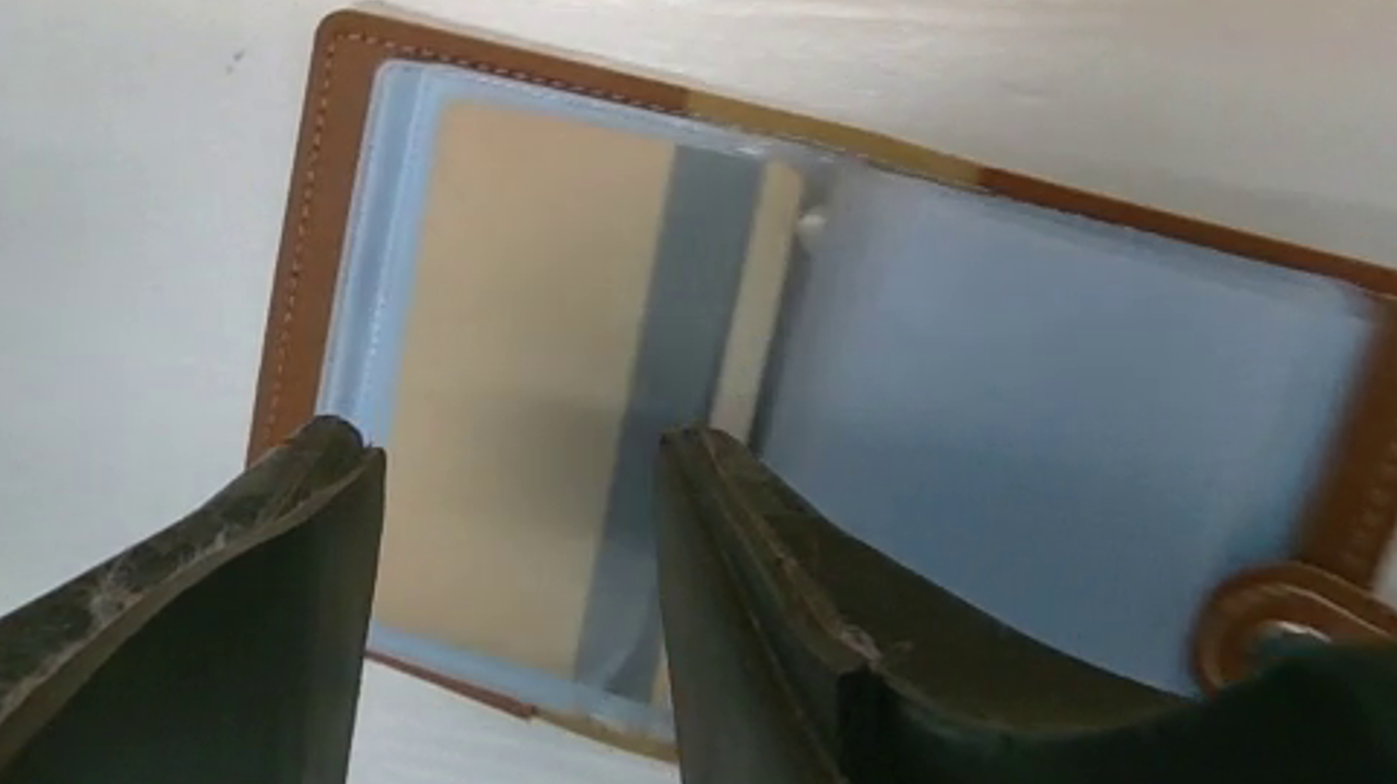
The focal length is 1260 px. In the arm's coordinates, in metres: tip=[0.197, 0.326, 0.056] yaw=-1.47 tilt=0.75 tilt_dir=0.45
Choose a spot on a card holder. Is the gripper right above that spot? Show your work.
Card holder: at (1102, 396)
Going straight down, the gripper lands at: (599, 378)
Offset right in the picture ~ 0.069 m
Offset up in the picture ~ 0.004 m
Picture right, in the arm's axes = (cos(yaw), sin(yaw)) = (cos(-1.47), sin(-1.47)) = (0.101, -0.995)
Picture up, in the arm's axes = (-sin(yaw), cos(yaw)) = (0.995, 0.101)
Move = offset right * picture right + offset up * picture up = 0.069 * (0.101, -0.995) + 0.004 * (0.995, 0.101) = (0.011, -0.068) m
Goal = tip + move = (0.197, 0.326) + (0.011, -0.068) = (0.208, 0.258) m
Length of the move = sqrt(0.011**2 + (-0.068)**2) = 0.069 m
Lined up (within 0.02 m)? 0.069 >= 0.02, so no
